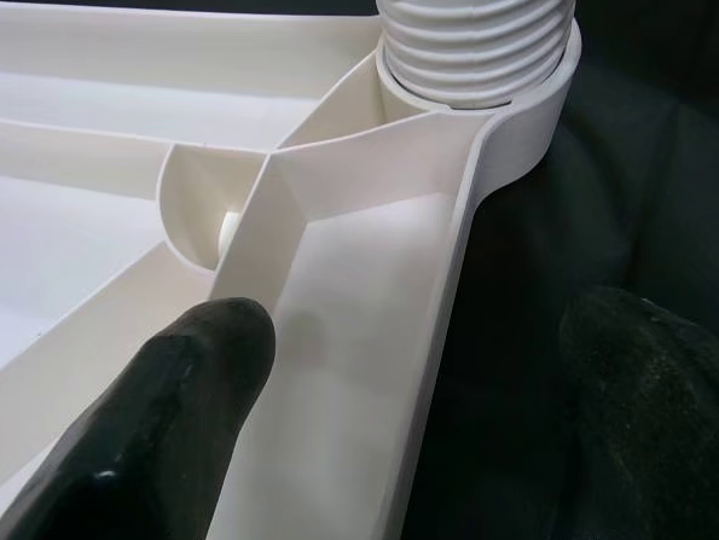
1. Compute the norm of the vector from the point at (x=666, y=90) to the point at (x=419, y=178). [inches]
I get 3.6 inches.
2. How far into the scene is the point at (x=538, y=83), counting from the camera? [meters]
Maybe 0.125 meters.
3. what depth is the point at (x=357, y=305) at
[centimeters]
About 14.1 centimeters from the camera.
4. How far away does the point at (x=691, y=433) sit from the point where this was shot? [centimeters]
About 6.3 centimeters.
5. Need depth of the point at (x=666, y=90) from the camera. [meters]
Around 0.160 meters.
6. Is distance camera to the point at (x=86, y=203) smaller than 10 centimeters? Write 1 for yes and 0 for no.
0
